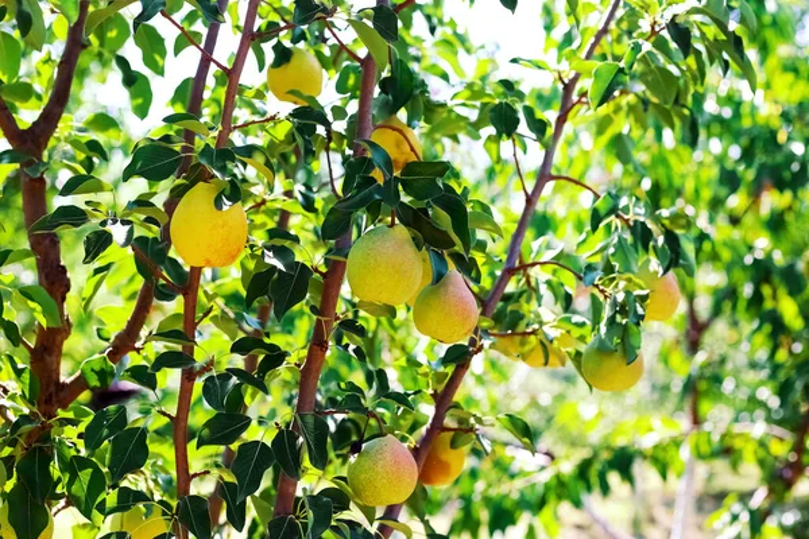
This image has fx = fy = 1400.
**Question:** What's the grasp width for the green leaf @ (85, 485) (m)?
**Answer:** Looks like 0.04 m.

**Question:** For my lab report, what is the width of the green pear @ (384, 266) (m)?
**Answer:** 0.08 m wide.

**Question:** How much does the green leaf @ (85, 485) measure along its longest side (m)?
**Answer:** It's about 0.07 m long.

